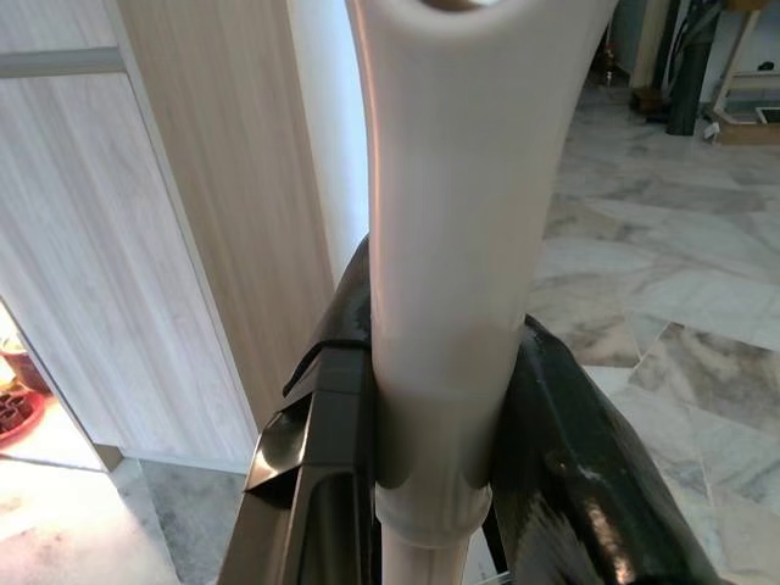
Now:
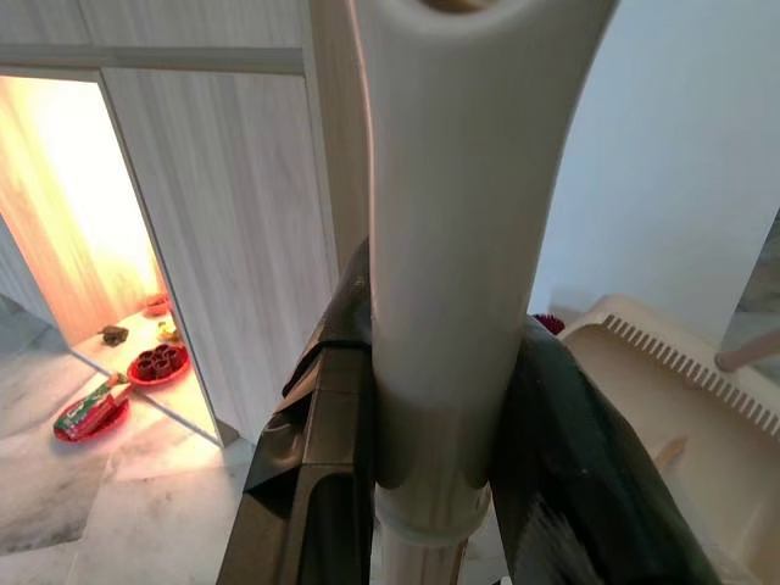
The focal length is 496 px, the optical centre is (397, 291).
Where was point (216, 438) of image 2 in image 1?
[97, 465]
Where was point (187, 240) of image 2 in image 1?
[22, 260]
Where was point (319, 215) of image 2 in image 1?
[168, 199]
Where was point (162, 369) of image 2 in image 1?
[10, 420]
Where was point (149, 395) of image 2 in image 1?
[3, 451]
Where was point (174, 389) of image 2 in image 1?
[31, 436]
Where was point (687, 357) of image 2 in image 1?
hidden
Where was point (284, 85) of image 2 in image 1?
[107, 82]
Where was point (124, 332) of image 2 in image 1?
out of view
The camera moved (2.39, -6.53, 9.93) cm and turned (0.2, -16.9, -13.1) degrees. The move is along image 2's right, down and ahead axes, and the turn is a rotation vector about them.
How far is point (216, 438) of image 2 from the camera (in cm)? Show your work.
Same point in image 1: (97, 465)
Lens distortion: small
With the camera's turn undone = (97, 465) rotated by (-0.2, 16.9, 13.1) degrees = (243, 397)
Disparity in y = 397 - 438 = -41 px
Pixels from centre = 397 - 291 = 106 px
Depth = (focal length * move down - pixels from centre * move ahead) / disparity = (496 * (-6.53) - 106 * 9.93) / (-41) = (-3238.88 - 1052.58) / (-41) = -4291.46 / (-41) = 104.7 cm
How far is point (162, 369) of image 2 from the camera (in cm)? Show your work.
Same point in image 1: (10, 420)
Lens distortion: small
With the camera's turn undone = (10, 420) rotated by (-0.2, 16.9, 13.1) degrees = (190, 339)
Disparity in y = 339 - 369 = -30 px
Pixels from centre = 339 - 291 = 48 px
Depth = (focal length * move down - pixels from centre * move ahead) / disparity = (496 * (-6.53) - 48 * 9.93) / (-30) = (-3238.88 - 476.64) / (-30) = -3715.52 / (-30) = 123.9 cm
